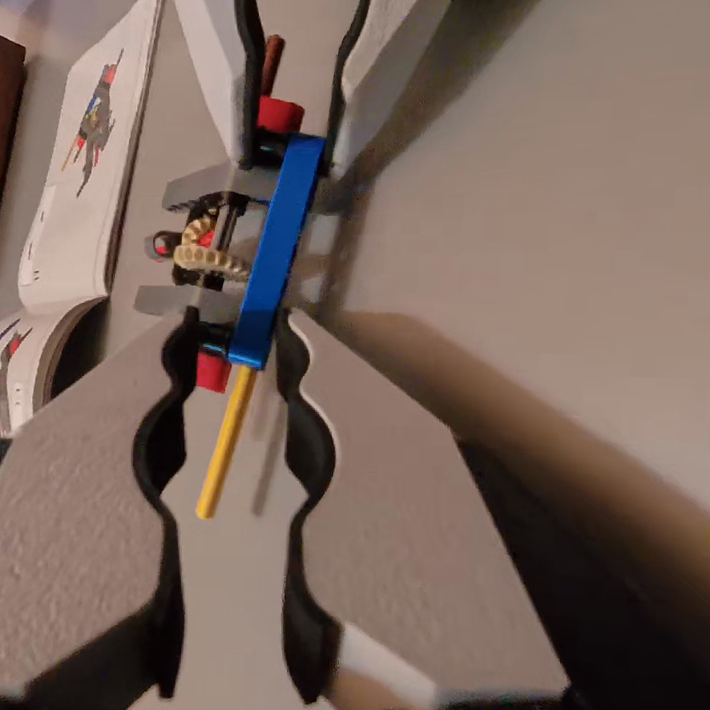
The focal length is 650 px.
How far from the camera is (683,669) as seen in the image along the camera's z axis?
2.82 inches

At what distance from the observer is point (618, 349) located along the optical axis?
0.113m

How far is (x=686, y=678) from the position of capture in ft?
0.232

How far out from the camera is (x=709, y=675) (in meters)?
0.095

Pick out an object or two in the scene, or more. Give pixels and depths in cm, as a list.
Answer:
- grey table [671, 197]: 11.3 cm
- yellow axle [226, 439]: 15.3 cm
- open instruction booklet [88, 164]: 28.7 cm
- small lego assembly [276, 248]: 14.6 cm

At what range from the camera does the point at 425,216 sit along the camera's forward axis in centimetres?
14.6

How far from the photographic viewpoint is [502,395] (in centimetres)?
12.4

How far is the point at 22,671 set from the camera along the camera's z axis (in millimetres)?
58
